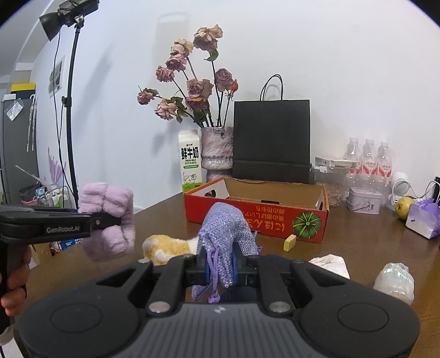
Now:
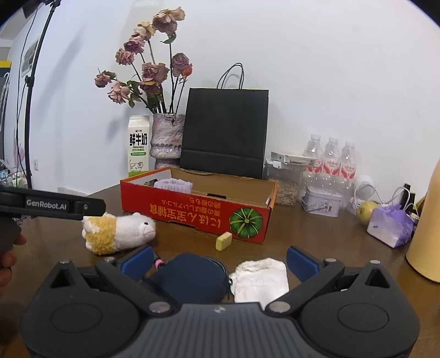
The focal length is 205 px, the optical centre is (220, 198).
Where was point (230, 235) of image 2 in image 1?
[294, 237]
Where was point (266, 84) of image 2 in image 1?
[303, 92]
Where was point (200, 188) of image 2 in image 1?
[254, 196]
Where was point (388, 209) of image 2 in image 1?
[422, 203]
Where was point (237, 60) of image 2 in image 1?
[275, 72]
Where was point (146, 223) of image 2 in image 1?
hidden
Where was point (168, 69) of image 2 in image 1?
[212, 85]
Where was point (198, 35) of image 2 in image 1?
[232, 47]
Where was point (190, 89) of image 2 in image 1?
[235, 103]
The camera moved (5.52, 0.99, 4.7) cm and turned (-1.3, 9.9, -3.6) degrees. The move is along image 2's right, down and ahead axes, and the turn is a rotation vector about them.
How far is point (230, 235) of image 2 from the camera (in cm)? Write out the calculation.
Same point in image 1: (294, 237)
Lens distortion: too large to triangulate
Depth by eye ≈ 33.9 cm
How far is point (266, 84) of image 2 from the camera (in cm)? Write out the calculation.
Same point in image 1: (303, 92)
Lens distortion: too large to triangulate
Depth by eye ≈ 59.8 cm
